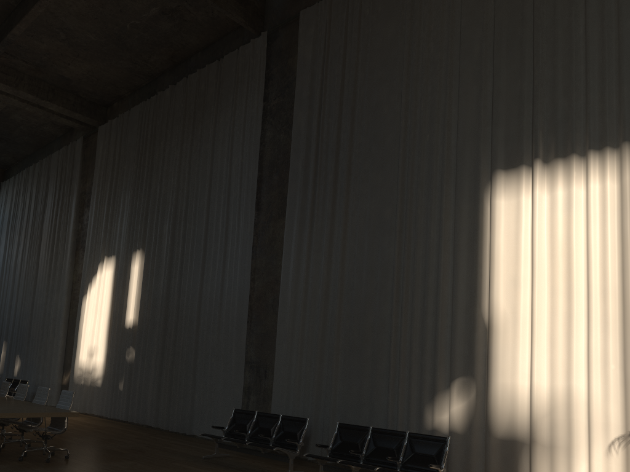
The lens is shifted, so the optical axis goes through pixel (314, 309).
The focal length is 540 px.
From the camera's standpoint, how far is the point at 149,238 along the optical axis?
1368 centimetres

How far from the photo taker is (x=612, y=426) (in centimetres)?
611

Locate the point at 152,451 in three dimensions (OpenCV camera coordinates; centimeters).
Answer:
(-283, 249, 945)

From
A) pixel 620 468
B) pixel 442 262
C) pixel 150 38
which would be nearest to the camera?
pixel 620 468

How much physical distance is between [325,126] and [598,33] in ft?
15.0

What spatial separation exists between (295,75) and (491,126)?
190 inches

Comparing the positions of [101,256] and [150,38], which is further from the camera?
[101,256]

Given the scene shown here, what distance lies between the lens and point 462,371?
7.46 metres

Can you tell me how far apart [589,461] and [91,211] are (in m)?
14.8

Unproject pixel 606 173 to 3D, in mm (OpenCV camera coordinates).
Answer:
(3512, -1631, 6505)

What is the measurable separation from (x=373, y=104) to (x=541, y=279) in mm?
4317

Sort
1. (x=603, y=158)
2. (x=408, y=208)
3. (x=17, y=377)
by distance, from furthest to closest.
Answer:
(x=17, y=377) > (x=408, y=208) > (x=603, y=158)

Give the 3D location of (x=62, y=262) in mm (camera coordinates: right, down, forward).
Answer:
(-8076, -1502, 17289)

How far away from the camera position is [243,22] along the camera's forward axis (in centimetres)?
1143

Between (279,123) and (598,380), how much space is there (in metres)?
7.80

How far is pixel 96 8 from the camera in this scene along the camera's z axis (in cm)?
1214

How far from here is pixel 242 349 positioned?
1072 centimetres

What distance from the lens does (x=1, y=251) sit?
70.4 feet

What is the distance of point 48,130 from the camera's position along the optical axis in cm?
1877

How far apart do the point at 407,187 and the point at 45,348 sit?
539 inches

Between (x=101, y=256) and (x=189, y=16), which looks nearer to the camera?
(x=189, y=16)

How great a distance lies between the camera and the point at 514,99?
294 inches

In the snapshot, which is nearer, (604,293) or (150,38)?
(604,293)
